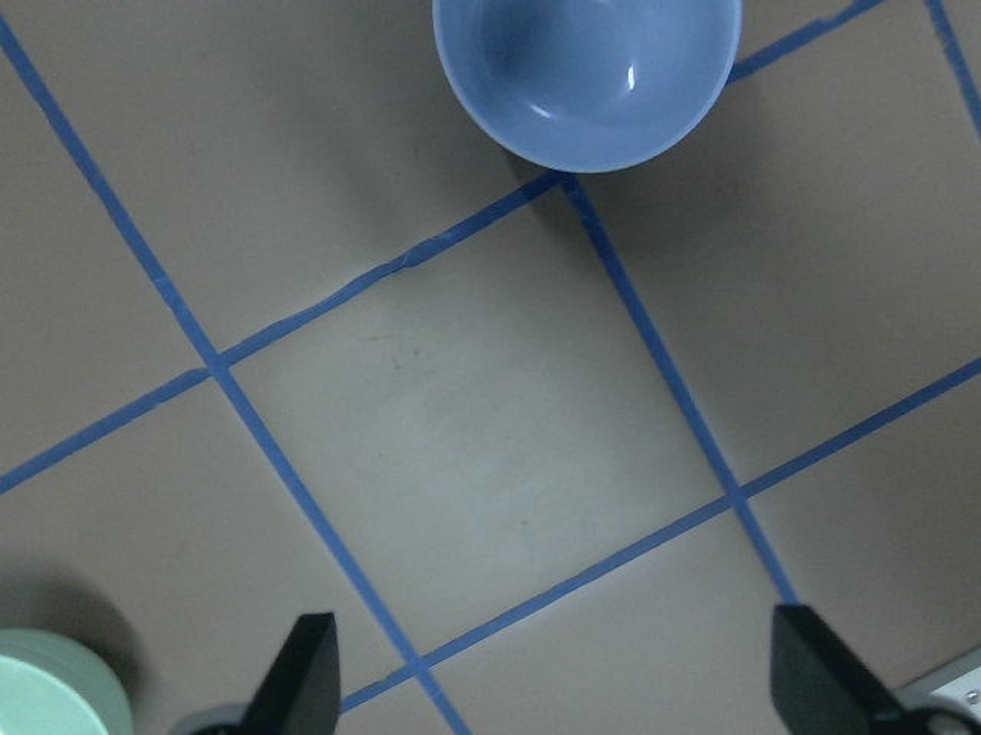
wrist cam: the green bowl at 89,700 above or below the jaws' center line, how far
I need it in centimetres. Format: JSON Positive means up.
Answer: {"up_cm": -15.3}
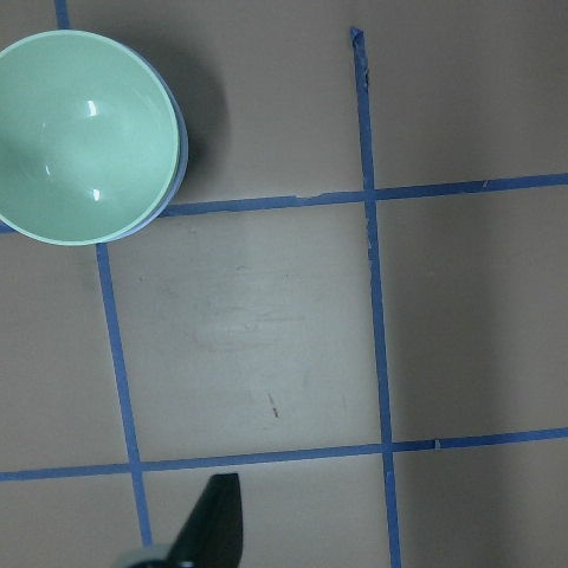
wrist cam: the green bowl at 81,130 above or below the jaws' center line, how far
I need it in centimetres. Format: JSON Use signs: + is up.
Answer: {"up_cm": 15.1}
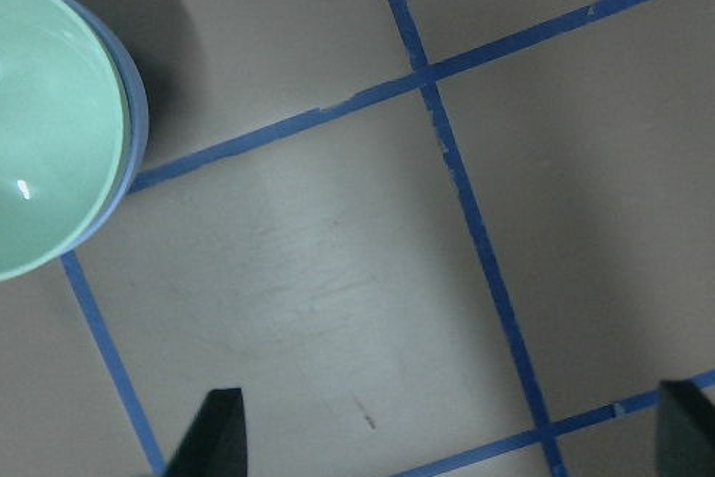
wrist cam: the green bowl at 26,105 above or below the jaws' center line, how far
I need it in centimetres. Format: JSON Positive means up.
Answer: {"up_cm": 6.2}
